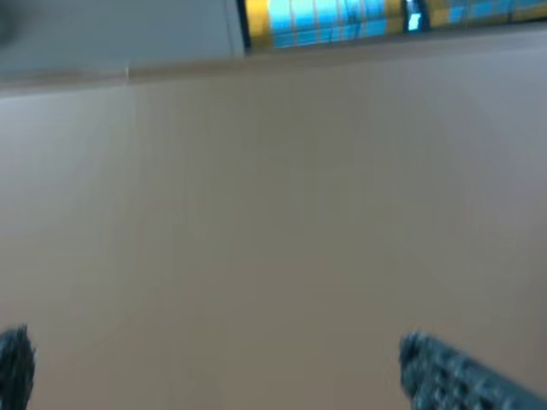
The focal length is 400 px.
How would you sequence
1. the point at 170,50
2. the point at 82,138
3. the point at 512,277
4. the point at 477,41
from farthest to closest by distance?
1. the point at 170,50
2. the point at 512,277
3. the point at 477,41
4. the point at 82,138

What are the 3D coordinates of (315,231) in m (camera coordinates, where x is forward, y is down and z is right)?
(0.642, 0.043, 0.064)

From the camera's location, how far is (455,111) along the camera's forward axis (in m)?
0.64

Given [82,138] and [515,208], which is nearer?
[82,138]

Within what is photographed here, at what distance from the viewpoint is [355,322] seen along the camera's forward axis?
664mm

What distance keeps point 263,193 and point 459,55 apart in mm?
365

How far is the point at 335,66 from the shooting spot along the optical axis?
2.049 feet

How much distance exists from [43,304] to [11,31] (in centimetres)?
131.4

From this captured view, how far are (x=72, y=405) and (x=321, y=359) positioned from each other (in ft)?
1.33

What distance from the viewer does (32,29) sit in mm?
1417

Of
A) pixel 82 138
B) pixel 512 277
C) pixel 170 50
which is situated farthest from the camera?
pixel 170 50

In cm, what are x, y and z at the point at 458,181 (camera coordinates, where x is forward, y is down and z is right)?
(65.2, -3.6, 28.4)

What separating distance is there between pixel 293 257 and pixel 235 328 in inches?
5.85

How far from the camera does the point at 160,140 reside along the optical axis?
1.995ft

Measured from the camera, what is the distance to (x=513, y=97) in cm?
65.1

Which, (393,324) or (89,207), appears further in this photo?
(393,324)

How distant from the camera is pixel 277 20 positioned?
143.5 cm

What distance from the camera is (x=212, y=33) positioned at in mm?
1521

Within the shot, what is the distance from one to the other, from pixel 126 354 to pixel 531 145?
0.71 metres

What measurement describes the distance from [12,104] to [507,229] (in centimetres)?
80.9

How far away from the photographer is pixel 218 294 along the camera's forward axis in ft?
2.09

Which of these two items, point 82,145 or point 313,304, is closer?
point 82,145

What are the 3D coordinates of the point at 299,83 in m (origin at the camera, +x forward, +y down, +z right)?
(0.621, -0.186, 0.037)
